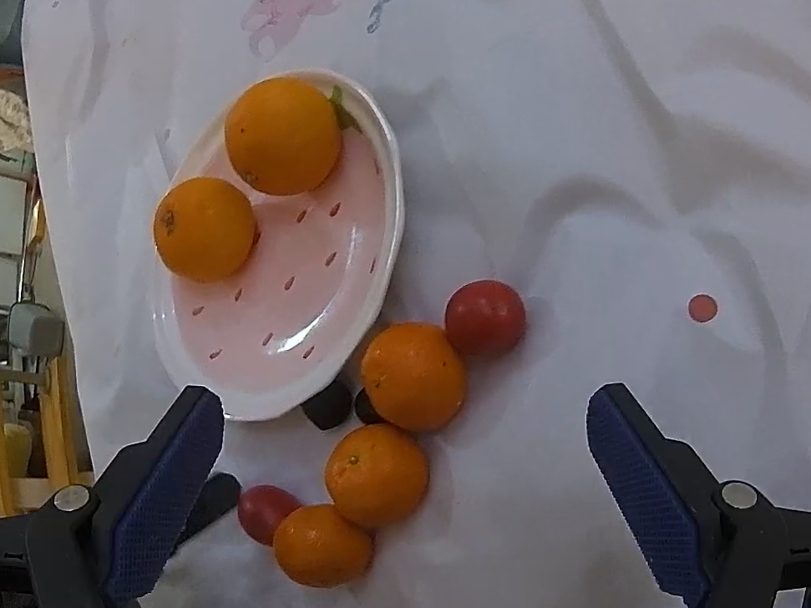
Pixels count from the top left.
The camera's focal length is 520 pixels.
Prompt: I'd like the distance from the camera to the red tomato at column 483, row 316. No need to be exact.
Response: The depth is 7 inches.

